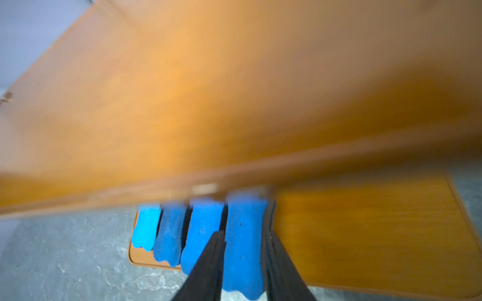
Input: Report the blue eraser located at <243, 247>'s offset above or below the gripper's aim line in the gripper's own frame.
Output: Down by 2.8 centimetres.
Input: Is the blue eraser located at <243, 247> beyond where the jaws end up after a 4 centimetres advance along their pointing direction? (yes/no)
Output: No.
